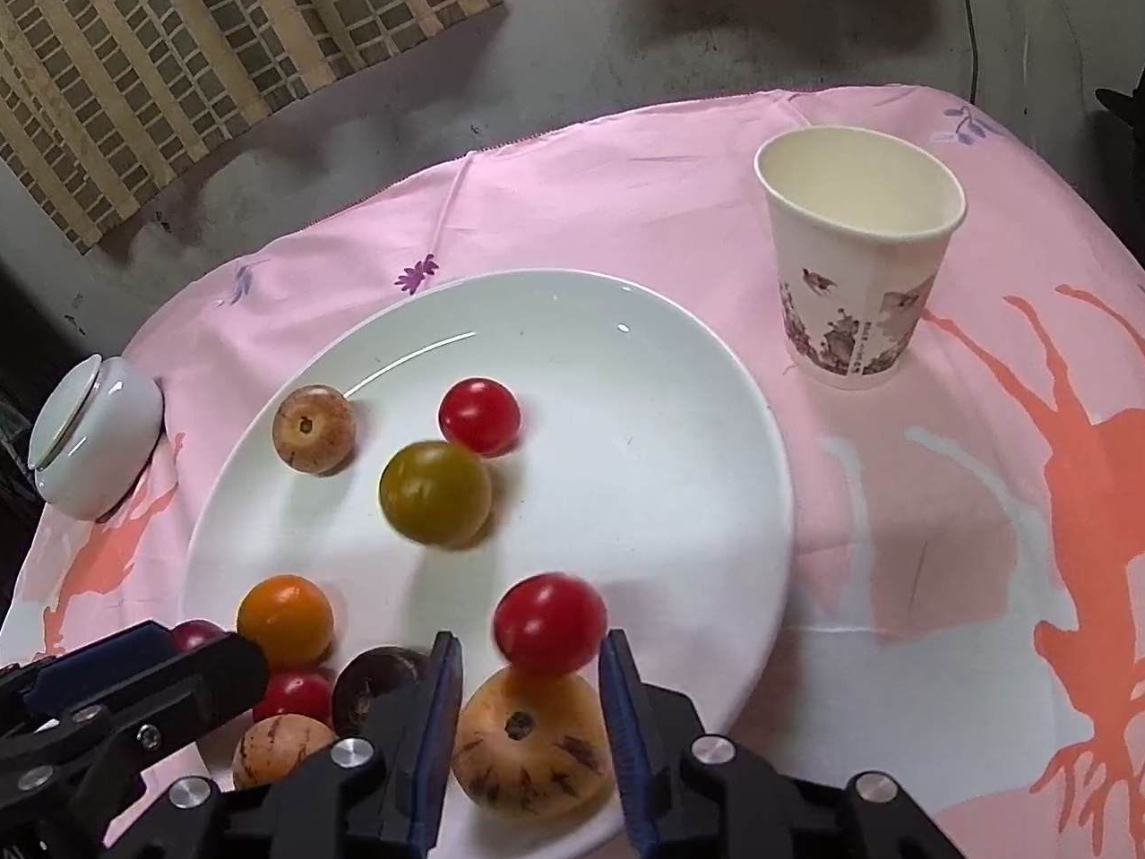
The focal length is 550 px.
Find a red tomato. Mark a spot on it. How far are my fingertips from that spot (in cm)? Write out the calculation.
Where the fingertips would meet: at (539, 661), depth ≈ 12.9 cm
Red tomato: at (547, 629), depth ≈ 13.4 cm
Forward = object depth - fingertip depth = 13.4 - 12.9 = 0.5 cm
Right of the fingertips ≈ 0.2 cm
Down from the fingertips ≈ -0.7 cm
Straight-line distance = √(forward² + right² + down²) = √(0.5² + 0.2² + (-0.7)²) = 0.9 cm
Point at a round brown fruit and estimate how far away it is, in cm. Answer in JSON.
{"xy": [314, 426], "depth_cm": 23.7}
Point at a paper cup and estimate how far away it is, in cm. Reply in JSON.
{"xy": [865, 212], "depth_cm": 15.8}
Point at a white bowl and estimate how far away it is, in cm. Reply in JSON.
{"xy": [94, 435], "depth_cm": 31.0}
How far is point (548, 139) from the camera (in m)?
0.353
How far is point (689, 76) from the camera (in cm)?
62.3
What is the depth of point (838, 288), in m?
0.144
